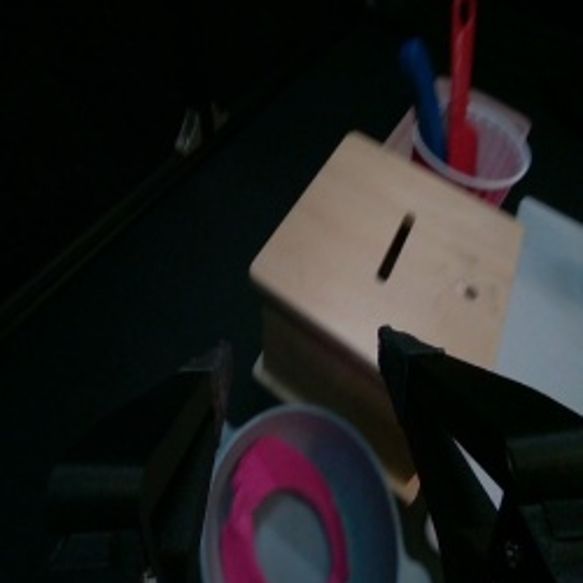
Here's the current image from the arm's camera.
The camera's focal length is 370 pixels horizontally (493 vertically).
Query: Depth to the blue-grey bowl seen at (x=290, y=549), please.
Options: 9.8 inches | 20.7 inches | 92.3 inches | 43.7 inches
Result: 9.8 inches
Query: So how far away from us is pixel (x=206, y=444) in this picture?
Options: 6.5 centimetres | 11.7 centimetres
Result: 11.7 centimetres
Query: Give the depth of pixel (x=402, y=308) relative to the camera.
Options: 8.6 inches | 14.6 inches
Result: 8.6 inches
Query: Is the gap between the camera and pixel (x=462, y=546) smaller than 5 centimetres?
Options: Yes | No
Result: No
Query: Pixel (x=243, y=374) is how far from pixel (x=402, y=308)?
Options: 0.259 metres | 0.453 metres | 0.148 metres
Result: 0.148 metres
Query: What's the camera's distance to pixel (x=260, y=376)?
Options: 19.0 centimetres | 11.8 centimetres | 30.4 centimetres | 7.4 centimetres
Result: 30.4 centimetres
